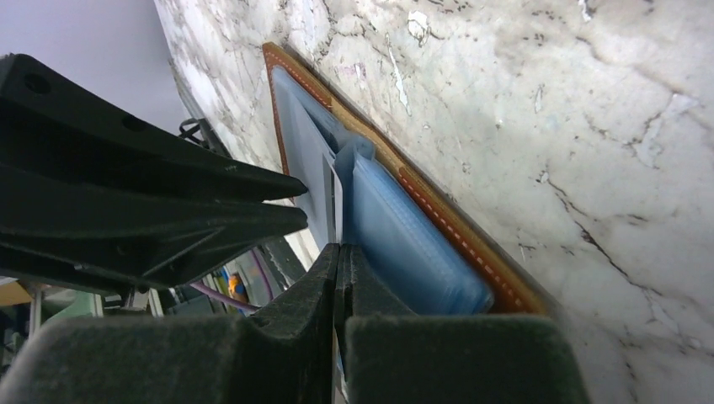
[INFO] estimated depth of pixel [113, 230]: 133 millimeters
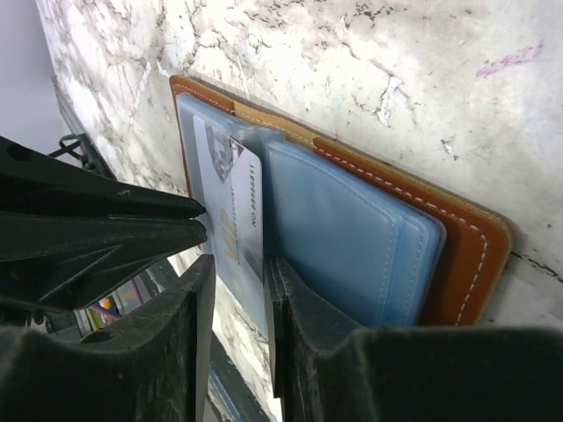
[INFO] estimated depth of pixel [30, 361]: 33 millimeters
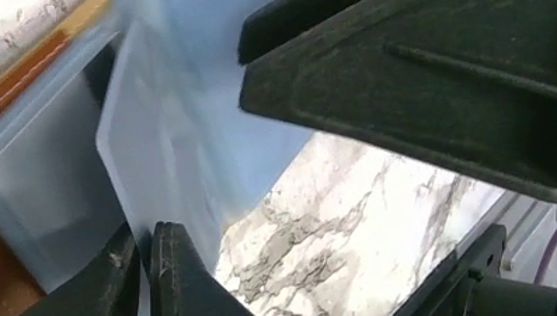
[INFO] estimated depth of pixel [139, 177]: 139 millimeters
